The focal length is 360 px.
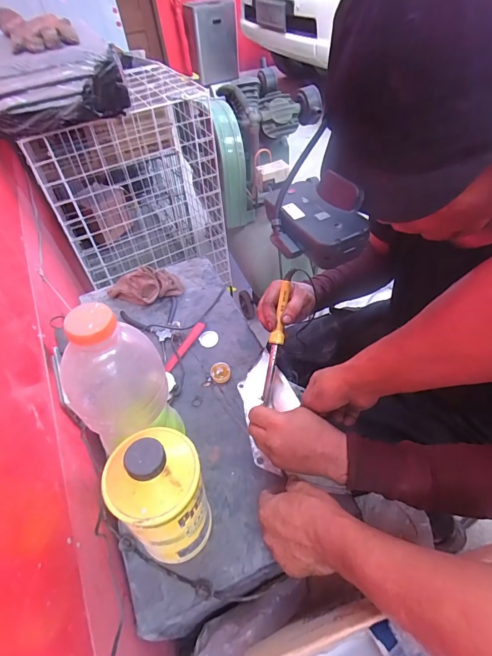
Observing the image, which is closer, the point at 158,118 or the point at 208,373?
the point at 208,373

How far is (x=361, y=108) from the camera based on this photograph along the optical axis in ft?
0.797

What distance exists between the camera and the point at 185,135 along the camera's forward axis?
1152 mm

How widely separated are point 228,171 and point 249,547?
3.360 ft

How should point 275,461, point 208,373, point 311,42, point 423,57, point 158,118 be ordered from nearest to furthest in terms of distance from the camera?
point 423,57
point 275,461
point 208,373
point 158,118
point 311,42

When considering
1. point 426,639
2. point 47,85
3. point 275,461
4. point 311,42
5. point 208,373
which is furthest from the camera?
point 311,42

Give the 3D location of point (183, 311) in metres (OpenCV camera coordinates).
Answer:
(-0.125, -0.033, 0.715)

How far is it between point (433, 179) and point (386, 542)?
11.77 inches

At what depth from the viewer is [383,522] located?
512mm

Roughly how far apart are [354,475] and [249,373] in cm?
23.8

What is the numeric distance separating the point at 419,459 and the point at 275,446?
17.2 centimetres

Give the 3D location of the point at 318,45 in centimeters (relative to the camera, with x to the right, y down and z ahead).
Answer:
(46.1, -178.7, 224.5)

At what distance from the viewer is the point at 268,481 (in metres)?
0.489

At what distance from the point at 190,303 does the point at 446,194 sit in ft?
1.753

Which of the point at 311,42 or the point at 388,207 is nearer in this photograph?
the point at 388,207

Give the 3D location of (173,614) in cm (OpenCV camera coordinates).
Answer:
(-8.2, 32.8, 40.6)

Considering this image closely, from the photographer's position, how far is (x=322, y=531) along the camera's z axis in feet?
1.155

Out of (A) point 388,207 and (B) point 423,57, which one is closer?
(B) point 423,57

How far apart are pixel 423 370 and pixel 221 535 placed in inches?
12.68

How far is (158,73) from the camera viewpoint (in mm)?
1005

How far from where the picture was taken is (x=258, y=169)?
40.22 inches

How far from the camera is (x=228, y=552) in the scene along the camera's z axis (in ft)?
1.449

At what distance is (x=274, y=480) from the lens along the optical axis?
0.490 meters
